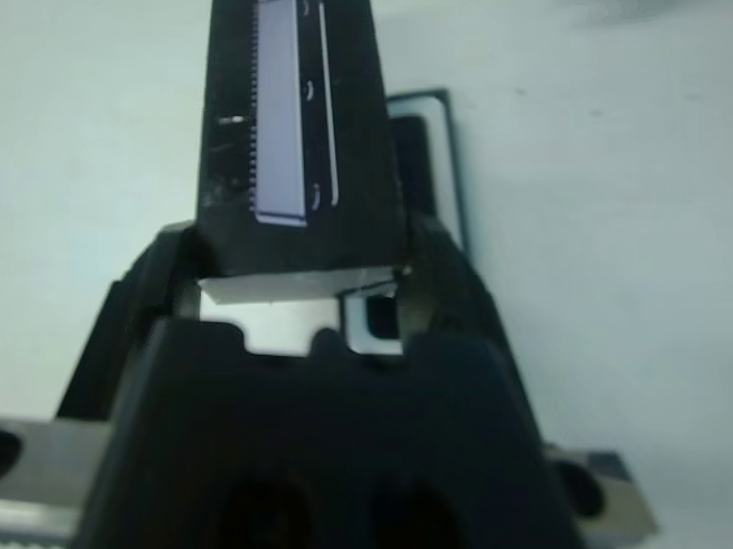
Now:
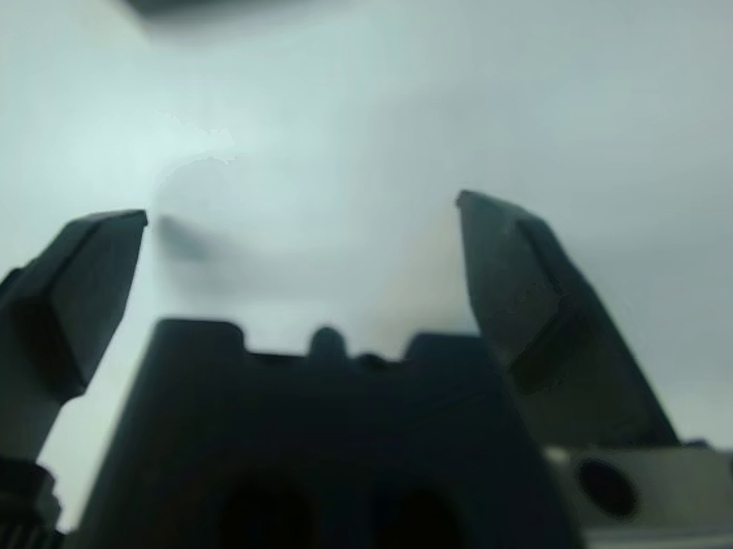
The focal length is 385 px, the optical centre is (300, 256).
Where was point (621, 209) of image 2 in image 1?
out of view
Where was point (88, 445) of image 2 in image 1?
out of view
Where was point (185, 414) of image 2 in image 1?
on the gripper
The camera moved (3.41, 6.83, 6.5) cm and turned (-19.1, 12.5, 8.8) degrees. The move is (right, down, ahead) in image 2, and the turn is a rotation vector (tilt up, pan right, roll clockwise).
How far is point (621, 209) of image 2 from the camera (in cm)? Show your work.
In image 1: out of view, so can't triangulate
Estimated depth: about 12.4 cm
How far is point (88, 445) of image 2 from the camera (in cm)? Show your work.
In image 1: out of view, so can't triangulate
Estimated depth: about 14.1 cm
